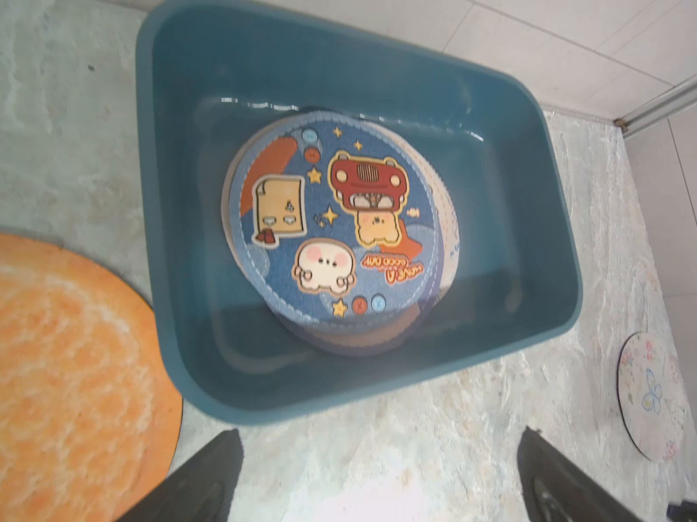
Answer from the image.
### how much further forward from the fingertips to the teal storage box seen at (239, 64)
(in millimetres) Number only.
202

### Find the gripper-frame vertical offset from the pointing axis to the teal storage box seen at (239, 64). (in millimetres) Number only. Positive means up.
118

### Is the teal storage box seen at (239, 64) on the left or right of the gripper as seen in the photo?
left

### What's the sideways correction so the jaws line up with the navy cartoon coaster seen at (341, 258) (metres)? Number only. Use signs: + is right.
-0.035

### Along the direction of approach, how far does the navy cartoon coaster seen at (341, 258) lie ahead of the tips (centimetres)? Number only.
15.5

